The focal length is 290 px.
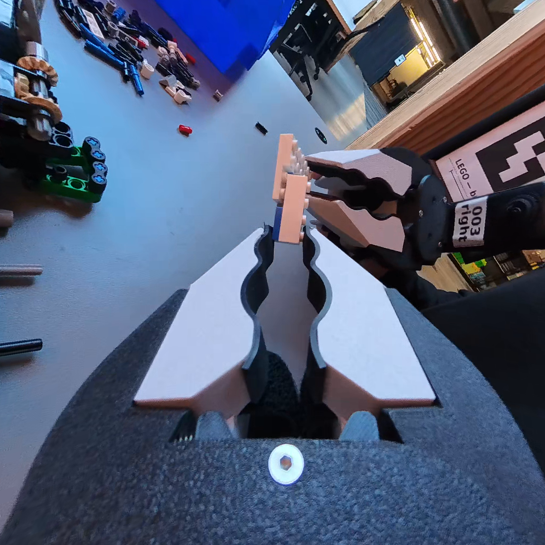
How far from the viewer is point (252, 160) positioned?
12.01 inches

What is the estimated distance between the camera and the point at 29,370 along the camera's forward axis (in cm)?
12.0

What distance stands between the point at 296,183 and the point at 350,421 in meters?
0.105

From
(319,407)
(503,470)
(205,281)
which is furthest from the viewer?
(319,407)

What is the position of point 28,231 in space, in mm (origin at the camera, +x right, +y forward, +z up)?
(-110, 139, 19)

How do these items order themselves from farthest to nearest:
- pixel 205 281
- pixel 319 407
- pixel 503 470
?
pixel 319 407 > pixel 205 281 > pixel 503 470

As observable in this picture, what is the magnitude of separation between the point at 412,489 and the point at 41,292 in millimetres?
153

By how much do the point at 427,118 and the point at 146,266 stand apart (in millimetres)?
725

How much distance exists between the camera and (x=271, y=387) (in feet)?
0.652

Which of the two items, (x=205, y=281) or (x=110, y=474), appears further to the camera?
(x=205, y=281)

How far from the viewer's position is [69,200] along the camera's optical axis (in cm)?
15.8

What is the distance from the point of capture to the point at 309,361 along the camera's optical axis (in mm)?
79

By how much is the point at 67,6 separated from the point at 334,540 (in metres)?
0.316

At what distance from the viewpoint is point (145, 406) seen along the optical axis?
66 millimetres

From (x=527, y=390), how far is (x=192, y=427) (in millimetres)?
237

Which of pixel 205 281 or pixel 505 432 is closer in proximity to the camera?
pixel 505 432

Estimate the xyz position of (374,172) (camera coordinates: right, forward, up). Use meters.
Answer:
(0.071, 0.191, 0.068)

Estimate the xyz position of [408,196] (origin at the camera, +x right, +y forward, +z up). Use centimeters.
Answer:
(11.1, 22.4, 6.2)

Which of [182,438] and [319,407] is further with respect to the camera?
[319,407]

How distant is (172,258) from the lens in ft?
0.614

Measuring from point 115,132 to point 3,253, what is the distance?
10.8 cm

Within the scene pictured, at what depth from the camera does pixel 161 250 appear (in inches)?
7.24

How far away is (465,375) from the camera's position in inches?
2.63
